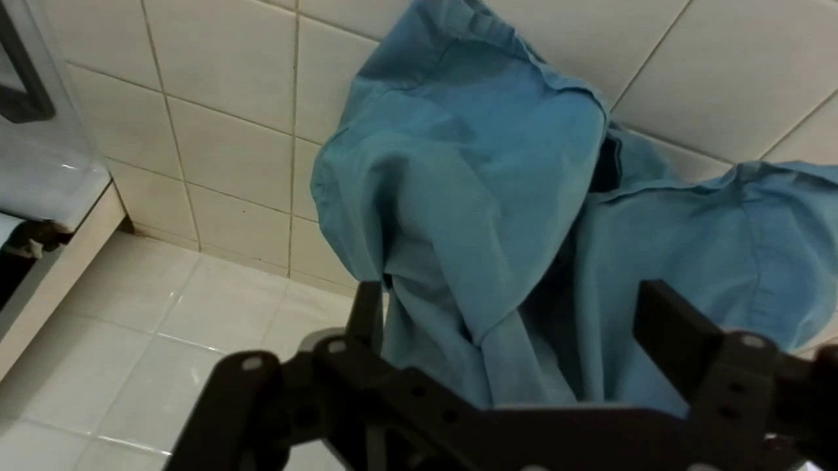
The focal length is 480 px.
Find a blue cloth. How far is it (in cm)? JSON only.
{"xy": [465, 183], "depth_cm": 23.2}
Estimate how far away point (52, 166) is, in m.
0.498
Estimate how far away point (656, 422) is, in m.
0.091
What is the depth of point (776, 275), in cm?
22.6
